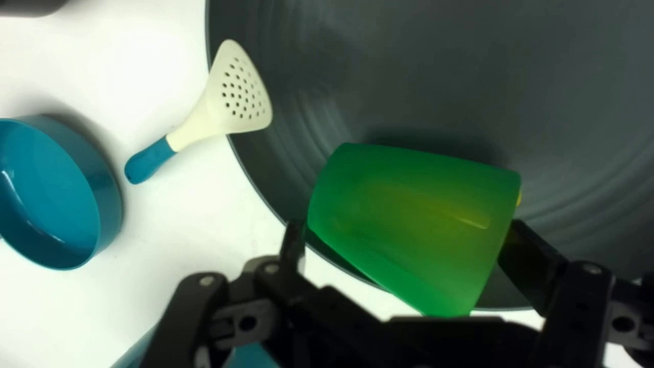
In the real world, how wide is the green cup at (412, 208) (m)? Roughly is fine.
0.08 m.
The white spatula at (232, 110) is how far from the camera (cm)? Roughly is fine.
18 cm.
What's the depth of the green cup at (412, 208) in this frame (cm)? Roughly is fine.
15 cm.
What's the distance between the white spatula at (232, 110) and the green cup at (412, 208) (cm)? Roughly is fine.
9 cm.
